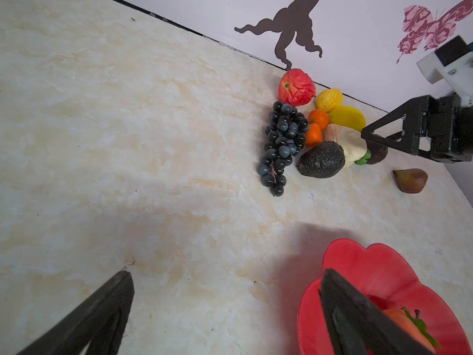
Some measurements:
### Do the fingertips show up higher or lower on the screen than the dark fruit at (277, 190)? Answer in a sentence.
In the picture, the fingertips appear lower than the dark fruit at (277, 190).

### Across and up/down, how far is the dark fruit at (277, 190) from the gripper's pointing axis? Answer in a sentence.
The gripper should go 8.2 centimeters to the right and 7.2 centimeters down.

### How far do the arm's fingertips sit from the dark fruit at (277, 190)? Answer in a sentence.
The separation between the fingertips and the dark fruit at (277, 190) measures 22.1 centimeters.

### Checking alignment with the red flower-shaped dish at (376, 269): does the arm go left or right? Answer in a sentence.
Compared with the jaws, the red flower-shaped dish at (376, 269) is off to the right.

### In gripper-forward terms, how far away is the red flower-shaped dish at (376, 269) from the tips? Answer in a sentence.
The red flower-shaped dish at (376, 269) lies ahead of the gripper tips, along the gripper axis, by 12.1 centimeters.

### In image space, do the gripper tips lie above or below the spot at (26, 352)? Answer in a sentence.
In the shot, the gripper tips are above the spot at (26, 352).

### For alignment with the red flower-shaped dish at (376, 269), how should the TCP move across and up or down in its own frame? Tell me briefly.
You'd move 20.7 centimeters to the right and 14.6 centimeters down.

